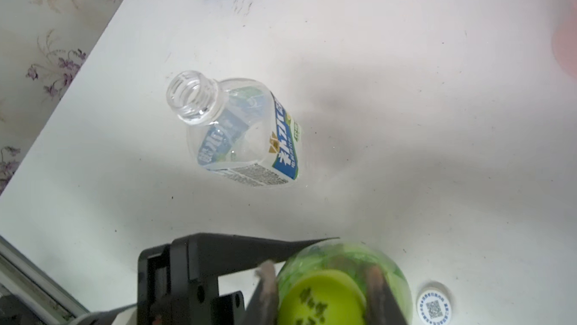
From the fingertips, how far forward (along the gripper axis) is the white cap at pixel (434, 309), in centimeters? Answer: approximately 10.2 cm
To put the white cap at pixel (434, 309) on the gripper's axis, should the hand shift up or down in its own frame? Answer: down
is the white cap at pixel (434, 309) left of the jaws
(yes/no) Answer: no
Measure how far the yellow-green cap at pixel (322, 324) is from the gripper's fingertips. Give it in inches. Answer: approximately 0.6 in
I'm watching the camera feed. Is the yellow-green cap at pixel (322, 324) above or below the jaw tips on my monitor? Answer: below
